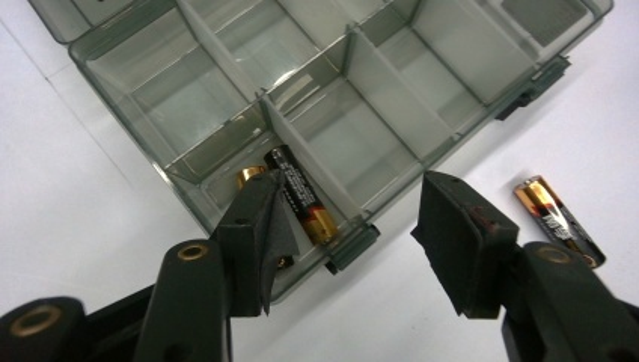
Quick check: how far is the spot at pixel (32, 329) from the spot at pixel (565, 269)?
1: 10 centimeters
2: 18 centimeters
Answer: 1
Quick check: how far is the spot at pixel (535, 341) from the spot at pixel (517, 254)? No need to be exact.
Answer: 2 centimeters.
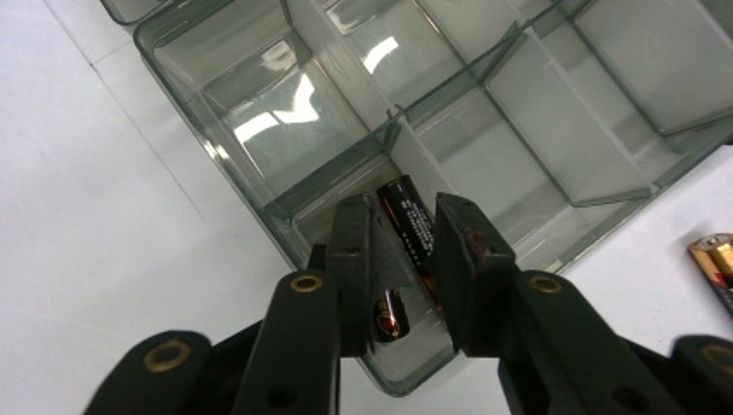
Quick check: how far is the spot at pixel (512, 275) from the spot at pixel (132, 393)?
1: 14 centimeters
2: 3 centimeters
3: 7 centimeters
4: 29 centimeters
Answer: 3
